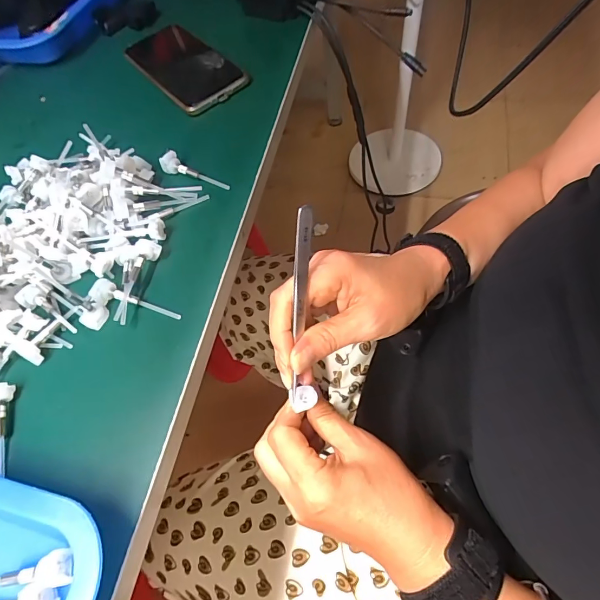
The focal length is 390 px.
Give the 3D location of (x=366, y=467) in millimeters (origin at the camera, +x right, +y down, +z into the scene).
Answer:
(41, 102, 239)

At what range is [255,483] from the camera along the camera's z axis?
44.9 cm

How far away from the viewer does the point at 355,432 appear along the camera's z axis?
0.260m

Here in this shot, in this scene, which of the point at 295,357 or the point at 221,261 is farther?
the point at 221,261

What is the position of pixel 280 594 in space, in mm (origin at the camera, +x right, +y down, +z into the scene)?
(-19, 286, 380)

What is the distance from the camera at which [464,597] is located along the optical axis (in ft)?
0.702

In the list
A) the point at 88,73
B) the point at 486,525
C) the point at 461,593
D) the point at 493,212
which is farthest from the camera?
the point at 88,73

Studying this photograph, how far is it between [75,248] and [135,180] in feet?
0.238

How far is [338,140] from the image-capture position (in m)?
1.394

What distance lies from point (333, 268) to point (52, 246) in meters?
0.220

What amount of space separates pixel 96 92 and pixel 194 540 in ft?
1.694

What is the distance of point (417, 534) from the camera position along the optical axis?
0.226 meters

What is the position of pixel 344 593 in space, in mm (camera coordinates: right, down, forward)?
(41, 272, 364)

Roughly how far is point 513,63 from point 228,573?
2.313 m

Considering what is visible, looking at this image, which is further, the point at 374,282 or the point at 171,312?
the point at 171,312

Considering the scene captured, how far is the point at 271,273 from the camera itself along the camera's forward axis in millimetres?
586

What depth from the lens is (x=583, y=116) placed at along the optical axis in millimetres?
309

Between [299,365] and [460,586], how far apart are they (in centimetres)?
15.0

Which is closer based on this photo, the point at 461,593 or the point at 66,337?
the point at 461,593

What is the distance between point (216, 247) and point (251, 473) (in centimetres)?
29.0

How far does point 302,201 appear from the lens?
1232 mm

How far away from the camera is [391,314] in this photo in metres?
0.256

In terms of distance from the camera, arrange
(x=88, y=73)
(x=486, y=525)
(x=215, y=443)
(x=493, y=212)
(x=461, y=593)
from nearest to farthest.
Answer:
(x=461, y=593) → (x=486, y=525) → (x=493, y=212) → (x=88, y=73) → (x=215, y=443)
